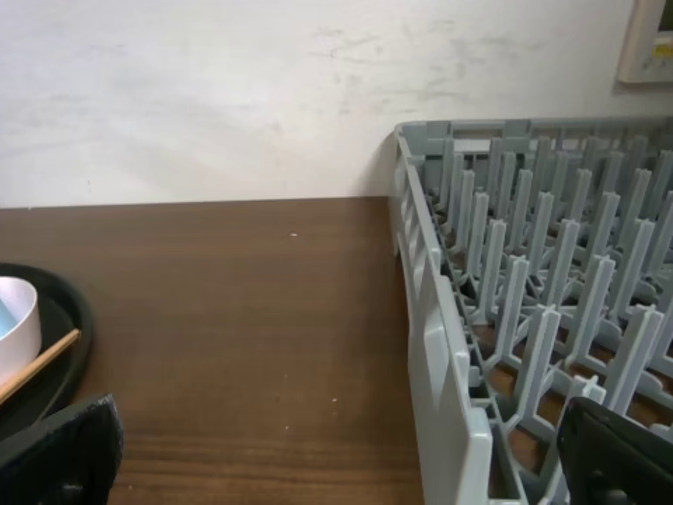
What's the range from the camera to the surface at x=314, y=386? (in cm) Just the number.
33.2
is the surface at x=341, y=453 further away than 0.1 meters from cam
yes
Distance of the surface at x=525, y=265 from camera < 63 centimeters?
yes
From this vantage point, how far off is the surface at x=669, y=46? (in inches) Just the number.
20.7
